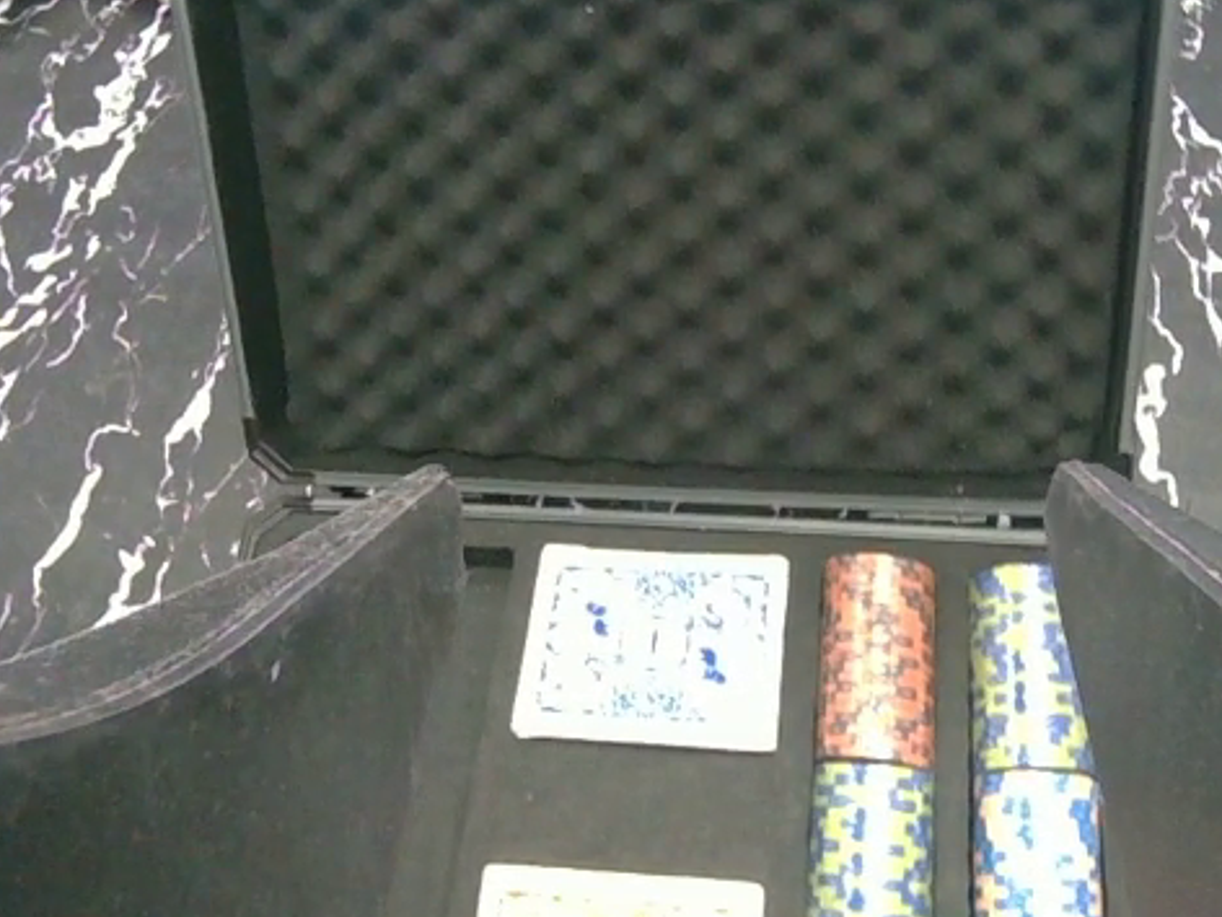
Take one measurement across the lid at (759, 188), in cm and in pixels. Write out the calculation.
Physical span ~ 32.7 cm
Opposite edges: (219, 169), (1142, 203)
Apparent span = sqrt((1142 - 219)**2 + (203 - 169)**2) = 924 px
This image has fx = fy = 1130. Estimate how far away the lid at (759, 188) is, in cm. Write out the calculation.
Depth = focal length * physical span / apparent span = 1130 * 32.7 / 924 = 40.0 cm
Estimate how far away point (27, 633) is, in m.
0.47
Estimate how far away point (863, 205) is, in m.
0.40
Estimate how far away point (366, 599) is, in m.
0.11
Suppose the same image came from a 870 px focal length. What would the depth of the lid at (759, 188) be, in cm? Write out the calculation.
Depth = focal length * physical span / apparent span = 870 * 32.7 / 924 = 30.8 cm
